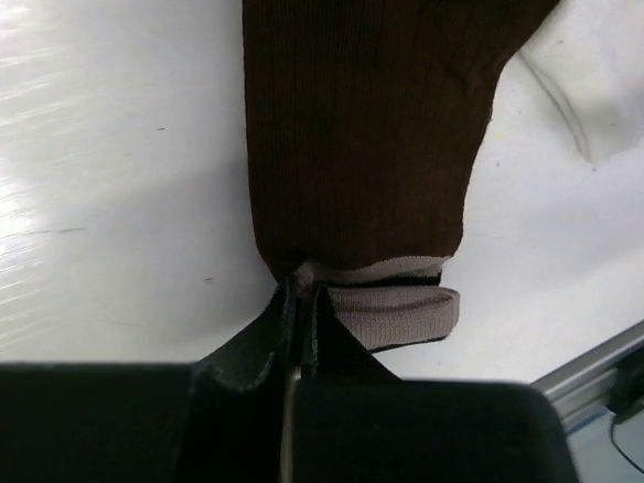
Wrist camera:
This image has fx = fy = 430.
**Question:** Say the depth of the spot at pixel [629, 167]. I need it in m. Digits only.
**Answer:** 0.204

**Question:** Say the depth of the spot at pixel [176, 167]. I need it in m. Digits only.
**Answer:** 0.122

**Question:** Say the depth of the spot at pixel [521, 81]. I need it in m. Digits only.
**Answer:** 0.155

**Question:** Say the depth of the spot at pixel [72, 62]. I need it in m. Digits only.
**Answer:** 0.101

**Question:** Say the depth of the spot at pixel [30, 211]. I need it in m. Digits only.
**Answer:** 0.112

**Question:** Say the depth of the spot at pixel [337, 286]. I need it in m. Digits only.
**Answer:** 0.149

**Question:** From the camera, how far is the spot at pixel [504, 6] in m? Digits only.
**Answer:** 0.122

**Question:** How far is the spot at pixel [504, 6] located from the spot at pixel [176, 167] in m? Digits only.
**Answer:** 0.104

